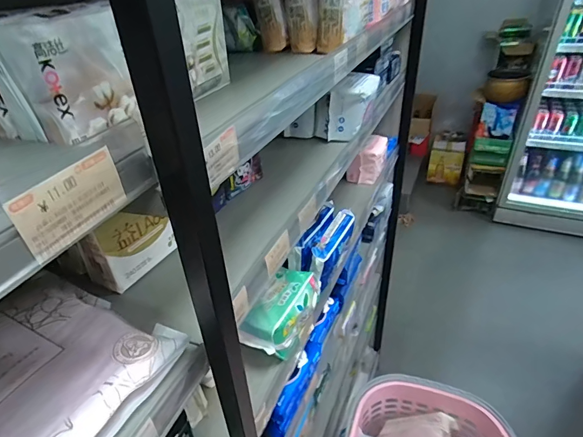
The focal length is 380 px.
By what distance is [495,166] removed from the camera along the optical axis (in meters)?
2.328

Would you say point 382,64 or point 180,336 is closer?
point 180,336

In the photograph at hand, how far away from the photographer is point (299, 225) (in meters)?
0.464

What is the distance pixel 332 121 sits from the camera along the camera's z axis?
636 mm

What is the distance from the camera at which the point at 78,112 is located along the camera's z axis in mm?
253

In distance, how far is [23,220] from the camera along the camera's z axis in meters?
0.156

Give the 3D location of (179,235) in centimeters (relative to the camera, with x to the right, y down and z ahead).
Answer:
(-6.9, 1.1, 23.5)

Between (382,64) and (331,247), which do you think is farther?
(382,64)

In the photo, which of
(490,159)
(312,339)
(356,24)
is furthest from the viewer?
(490,159)

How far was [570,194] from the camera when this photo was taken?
92.09 inches

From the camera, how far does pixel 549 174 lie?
7.522 ft

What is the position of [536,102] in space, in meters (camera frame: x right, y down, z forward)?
(1.309, -0.616, 2.103)

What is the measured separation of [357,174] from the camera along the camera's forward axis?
939 mm

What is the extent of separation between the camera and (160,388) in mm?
286

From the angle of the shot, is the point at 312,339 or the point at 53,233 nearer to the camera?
the point at 53,233

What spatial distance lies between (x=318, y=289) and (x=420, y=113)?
245.9 centimetres

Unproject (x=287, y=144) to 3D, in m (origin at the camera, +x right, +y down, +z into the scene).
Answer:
(-0.007, -0.127, 0.672)

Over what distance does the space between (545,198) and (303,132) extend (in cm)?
230.2

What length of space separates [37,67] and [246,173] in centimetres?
32.0

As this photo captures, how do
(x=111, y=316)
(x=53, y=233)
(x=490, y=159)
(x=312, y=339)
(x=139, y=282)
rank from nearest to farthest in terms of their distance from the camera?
1. (x=53, y=233)
2. (x=111, y=316)
3. (x=139, y=282)
4. (x=312, y=339)
5. (x=490, y=159)

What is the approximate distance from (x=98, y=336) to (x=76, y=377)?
0.127ft

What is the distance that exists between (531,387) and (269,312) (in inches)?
75.36

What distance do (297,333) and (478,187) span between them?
226.9 centimetres
